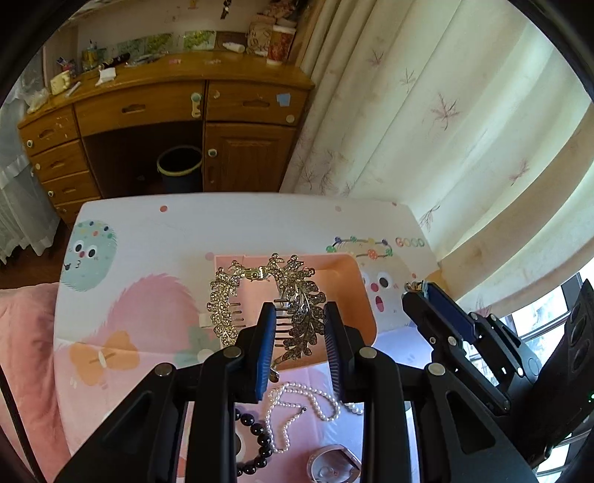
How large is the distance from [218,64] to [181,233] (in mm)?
668

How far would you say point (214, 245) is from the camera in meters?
0.295

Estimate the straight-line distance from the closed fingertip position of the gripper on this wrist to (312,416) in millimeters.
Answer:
177

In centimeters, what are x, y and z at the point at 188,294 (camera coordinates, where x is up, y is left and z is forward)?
(-5.1, 13.1, 25.2)

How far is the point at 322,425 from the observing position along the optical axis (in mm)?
210

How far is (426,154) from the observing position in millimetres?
350

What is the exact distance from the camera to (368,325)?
0.255 m

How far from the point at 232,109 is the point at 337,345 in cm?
75.9

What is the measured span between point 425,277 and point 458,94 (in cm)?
33.4

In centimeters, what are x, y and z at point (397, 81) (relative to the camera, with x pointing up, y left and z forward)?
(31.6, -18.8, 30.6)

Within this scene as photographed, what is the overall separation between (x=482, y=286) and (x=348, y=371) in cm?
37.6

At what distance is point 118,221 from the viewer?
10.50 inches

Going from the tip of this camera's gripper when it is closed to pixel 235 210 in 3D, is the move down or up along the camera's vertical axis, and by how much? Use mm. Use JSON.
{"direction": "up", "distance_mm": 98}

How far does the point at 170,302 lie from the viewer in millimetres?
240

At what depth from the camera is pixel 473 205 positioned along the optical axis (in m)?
0.299

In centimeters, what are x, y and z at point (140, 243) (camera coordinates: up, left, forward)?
(1.3, 21.5, 26.4)

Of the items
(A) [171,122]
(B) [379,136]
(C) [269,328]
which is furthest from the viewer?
(A) [171,122]

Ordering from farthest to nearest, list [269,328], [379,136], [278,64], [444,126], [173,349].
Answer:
1. [278,64]
2. [379,136]
3. [444,126]
4. [173,349]
5. [269,328]

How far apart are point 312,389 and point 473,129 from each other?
48.7 cm

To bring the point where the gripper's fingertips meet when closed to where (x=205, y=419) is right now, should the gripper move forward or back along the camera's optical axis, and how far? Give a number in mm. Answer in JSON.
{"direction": "back", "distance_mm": 85}

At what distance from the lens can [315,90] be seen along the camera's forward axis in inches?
23.58

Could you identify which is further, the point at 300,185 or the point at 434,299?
the point at 300,185

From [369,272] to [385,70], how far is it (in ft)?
1.311

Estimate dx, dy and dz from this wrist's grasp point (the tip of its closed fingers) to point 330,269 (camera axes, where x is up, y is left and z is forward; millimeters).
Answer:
(11, -49, 189)

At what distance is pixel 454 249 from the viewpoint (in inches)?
13.92

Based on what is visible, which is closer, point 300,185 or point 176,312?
point 176,312
